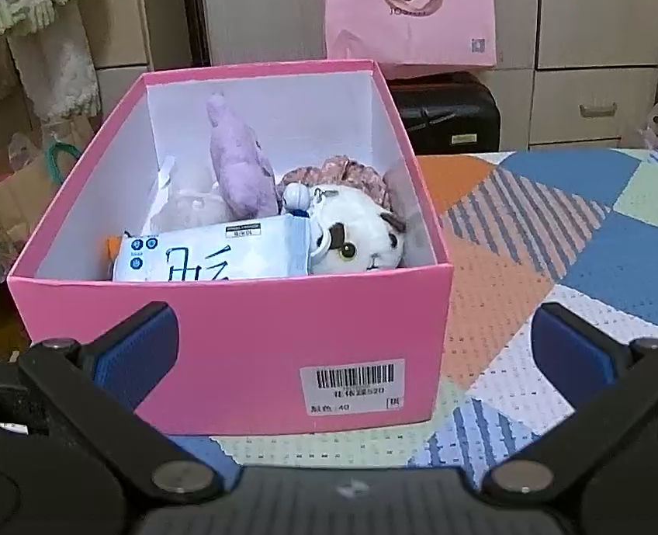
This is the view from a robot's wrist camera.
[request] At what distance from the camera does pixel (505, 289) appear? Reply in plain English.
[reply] 15.5 inches from the camera.
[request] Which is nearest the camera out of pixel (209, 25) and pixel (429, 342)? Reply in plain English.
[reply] It looks like pixel (429, 342) is nearer.
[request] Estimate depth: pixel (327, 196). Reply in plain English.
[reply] Depth: 14.4 inches.
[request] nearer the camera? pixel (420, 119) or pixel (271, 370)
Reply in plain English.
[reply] Should be pixel (271, 370).
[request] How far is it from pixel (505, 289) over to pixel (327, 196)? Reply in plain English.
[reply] Close to 5.6 inches.
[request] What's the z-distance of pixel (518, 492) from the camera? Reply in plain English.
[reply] About 2.4 inches from the camera.
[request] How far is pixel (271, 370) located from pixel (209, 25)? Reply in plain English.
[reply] 39.1 inches
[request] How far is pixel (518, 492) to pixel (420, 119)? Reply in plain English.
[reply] 38.6 inches or so.
